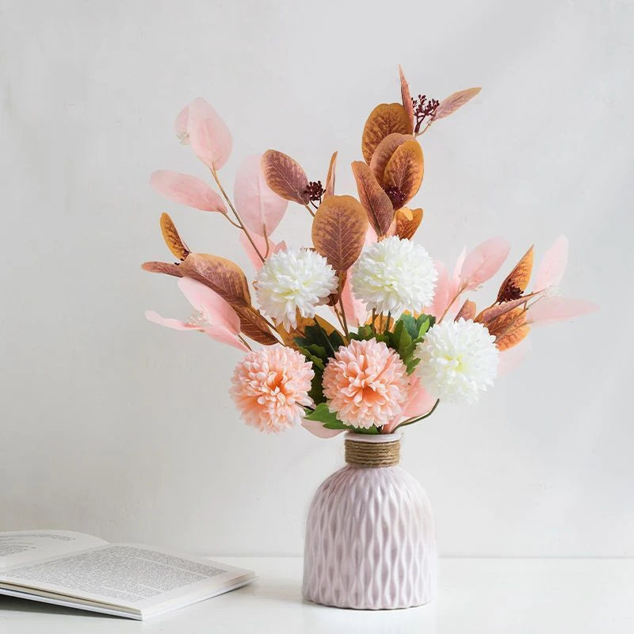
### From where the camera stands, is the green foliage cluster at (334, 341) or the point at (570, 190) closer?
It looks like the green foliage cluster at (334, 341) is nearer.

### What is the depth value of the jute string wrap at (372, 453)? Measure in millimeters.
I'd say 1249 mm.

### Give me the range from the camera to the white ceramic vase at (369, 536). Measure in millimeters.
Roughly 1214 mm.

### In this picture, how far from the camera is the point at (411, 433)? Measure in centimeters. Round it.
It's 148 cm away.

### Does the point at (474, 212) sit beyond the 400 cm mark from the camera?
No.

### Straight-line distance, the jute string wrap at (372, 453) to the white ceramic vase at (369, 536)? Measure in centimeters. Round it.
Best guess: 8 cm.

